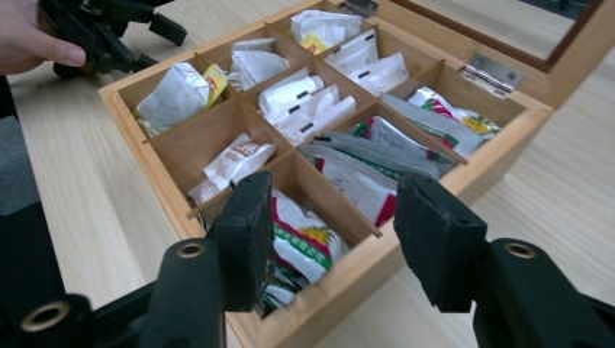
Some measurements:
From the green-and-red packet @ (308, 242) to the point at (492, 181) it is 16.0cm.
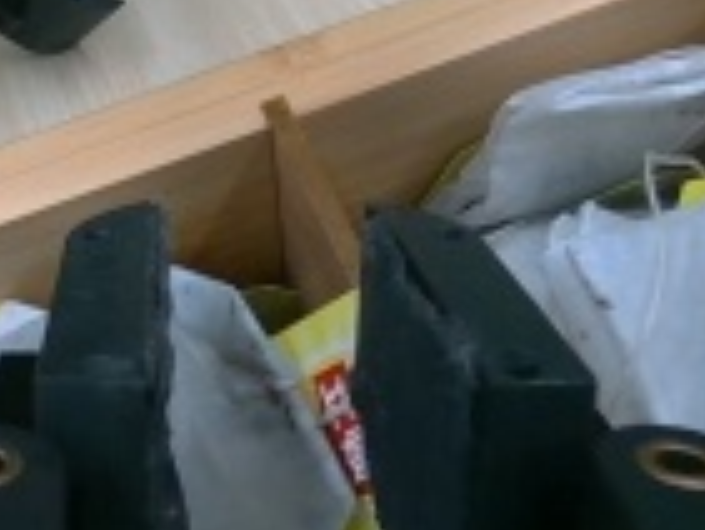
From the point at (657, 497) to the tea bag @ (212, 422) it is 5.3cm.
